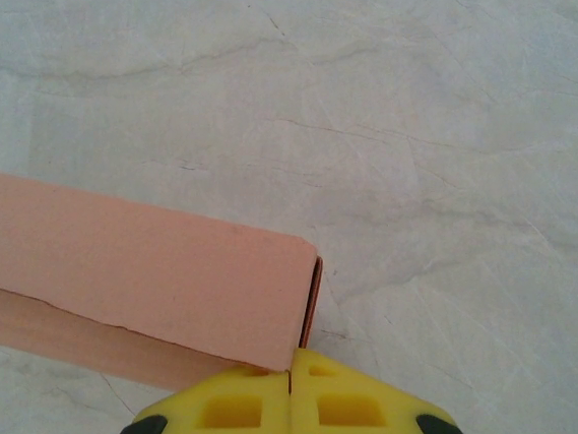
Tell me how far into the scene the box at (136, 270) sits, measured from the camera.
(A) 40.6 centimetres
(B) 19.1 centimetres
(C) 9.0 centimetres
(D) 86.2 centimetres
C
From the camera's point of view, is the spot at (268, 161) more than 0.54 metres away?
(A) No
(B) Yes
A
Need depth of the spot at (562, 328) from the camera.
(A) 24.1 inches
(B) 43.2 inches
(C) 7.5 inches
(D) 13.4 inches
C
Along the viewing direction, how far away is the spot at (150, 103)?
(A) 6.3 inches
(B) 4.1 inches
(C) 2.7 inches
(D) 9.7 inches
D
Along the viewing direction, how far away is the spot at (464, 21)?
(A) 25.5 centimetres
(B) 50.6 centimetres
A
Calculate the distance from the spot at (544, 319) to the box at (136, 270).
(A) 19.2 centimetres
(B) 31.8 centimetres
A
